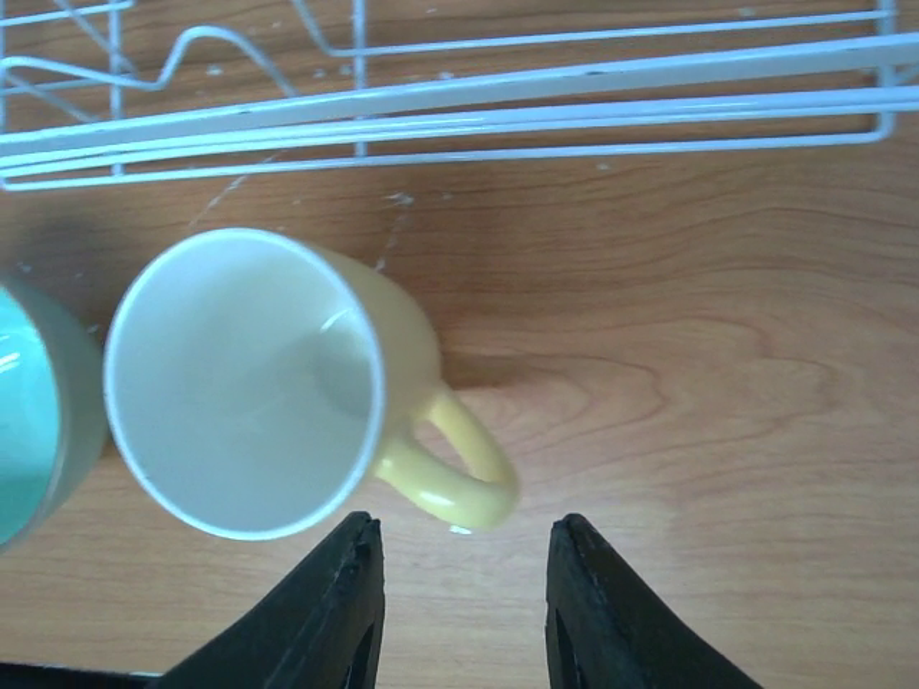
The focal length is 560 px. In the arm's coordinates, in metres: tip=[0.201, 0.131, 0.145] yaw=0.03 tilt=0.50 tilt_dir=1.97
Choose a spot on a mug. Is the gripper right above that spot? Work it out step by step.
Mug: pixel (273, 366)
Where the gripper would land: (534, 414)
Offset right in the image: about -0.094 m
Offset up in the image: about 0.022 m
Image right, in the arm's axes = (cos(yaw), sin(yaw)) = (cos(0.03), sin(0.03)) = (1.000, 0.030)
Image up, in the arm's axes = (-sin(yaw), cos(yaw)) = (-0.030, 1.000)
Move = offset right * image right + offset up * image up = -0.094 * (1.000, 0.030) + 0.022 * (-0.030, 1.000) = (-0.095, 0.019) m
Goal = tip + move = (0.201, 0.131) + (-0.095, 0.019) = (0.106, 0.150) m
Length of the move = sqrt((-0.095)^2 + 0.019^2) = 0.097 m
Lined up (within 0.02 m)? 0.097 >= 0.02, so no
